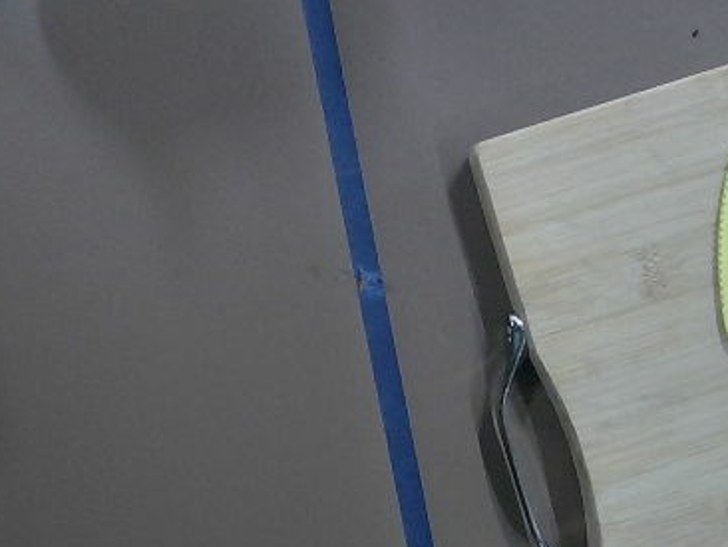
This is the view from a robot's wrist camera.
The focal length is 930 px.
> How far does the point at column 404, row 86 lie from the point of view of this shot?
35.1 centimeters
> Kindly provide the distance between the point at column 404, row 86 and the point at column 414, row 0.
3.2 centimeters
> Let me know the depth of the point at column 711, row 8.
35.0 centimeters
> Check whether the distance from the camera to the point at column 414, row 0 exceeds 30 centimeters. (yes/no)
yes
